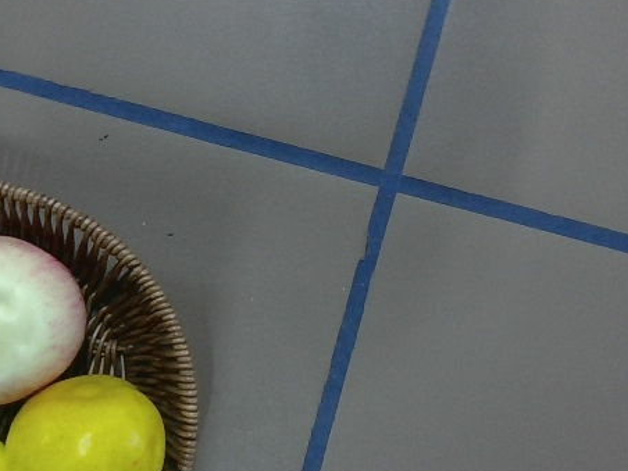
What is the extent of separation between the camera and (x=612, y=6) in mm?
363

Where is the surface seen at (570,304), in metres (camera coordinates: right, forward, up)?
(0.141, 0.362, -0.038)

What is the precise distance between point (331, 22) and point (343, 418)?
0.218 m

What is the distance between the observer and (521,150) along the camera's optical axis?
360mm

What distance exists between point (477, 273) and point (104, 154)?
0.215 m

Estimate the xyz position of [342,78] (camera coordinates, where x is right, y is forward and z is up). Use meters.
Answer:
(0.015, 0.356, 0.086)

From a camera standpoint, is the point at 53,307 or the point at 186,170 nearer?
the point at 53,307

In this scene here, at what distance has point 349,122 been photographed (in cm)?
35.6

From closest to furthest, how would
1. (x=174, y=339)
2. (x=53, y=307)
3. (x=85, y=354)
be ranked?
(x=53, y=307), (x=174, y=339), (x=85, y=354)

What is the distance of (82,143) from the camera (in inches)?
13.69

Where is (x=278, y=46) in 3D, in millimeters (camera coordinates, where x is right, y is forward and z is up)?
(-20, 354, 104)

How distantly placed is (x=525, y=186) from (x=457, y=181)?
0.037 metres

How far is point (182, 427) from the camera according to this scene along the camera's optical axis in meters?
0.308

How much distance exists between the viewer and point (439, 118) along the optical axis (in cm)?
35.8

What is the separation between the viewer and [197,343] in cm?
35.0

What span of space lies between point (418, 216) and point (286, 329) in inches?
3.78

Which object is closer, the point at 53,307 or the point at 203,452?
the point at 53,307

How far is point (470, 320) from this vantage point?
359 mm

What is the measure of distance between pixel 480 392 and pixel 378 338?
6.3 centimetres

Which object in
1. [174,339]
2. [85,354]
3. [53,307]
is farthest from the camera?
[85,354]

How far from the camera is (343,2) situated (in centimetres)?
35.6

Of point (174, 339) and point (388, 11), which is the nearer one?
point (174, 339)

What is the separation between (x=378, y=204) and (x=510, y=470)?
164 millimetres
